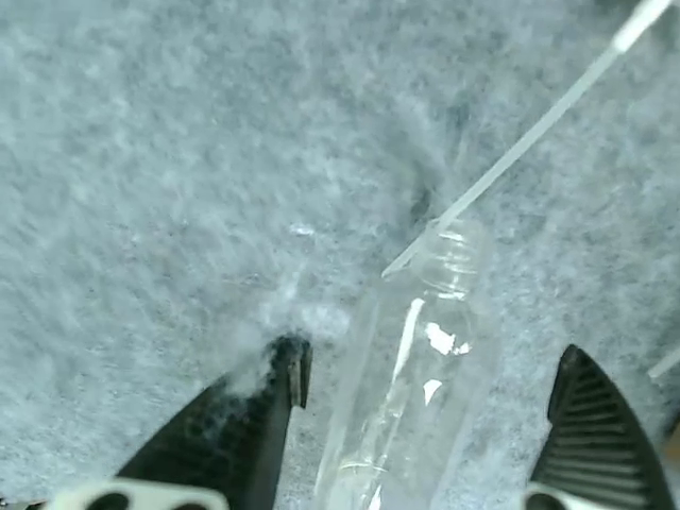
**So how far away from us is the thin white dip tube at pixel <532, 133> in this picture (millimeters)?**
130

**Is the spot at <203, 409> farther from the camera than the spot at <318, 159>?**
no

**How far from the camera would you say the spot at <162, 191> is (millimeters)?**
142

